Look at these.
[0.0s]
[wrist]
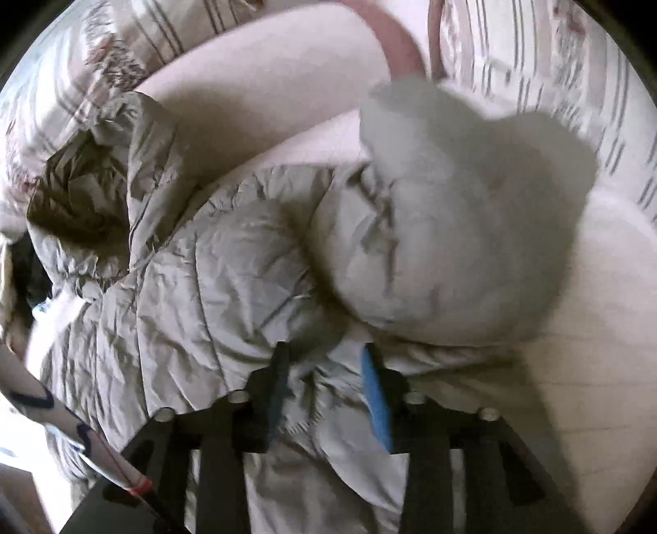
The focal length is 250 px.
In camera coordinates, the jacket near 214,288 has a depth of 15 centimeters.
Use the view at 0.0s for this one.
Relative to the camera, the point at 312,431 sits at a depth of 12 centimeters.
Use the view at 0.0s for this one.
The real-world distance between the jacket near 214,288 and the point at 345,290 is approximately 8 centimeters.
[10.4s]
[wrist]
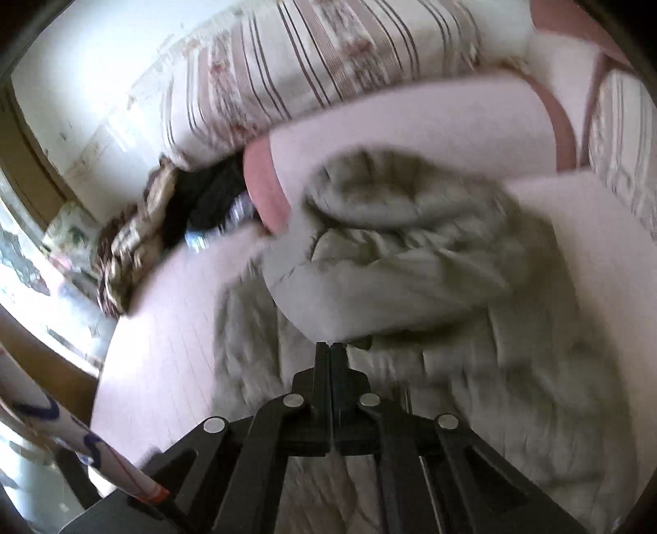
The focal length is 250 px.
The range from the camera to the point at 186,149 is 48 centimeters.
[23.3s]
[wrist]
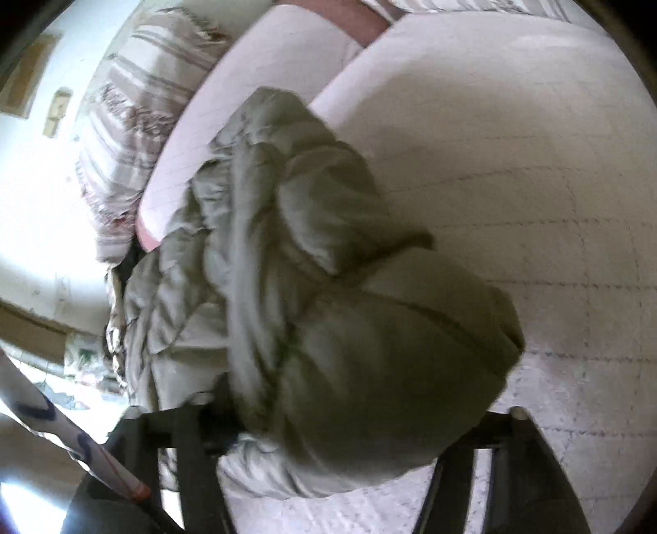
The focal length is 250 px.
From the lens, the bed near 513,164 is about 11 centimeters away.
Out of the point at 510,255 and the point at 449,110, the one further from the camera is the point at 449,110.
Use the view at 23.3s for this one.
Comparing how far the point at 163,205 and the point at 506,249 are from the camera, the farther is the point at 163,205.
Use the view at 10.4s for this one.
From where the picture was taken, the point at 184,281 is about 54 centimeters away.
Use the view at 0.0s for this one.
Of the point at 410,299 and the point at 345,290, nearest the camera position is the point at 410,299.
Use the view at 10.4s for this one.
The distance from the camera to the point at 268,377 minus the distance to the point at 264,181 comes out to -24 centimeters.
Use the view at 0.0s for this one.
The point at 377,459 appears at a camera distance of 10 centimeters.
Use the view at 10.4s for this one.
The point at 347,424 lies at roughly 7 centimeters from the camera.
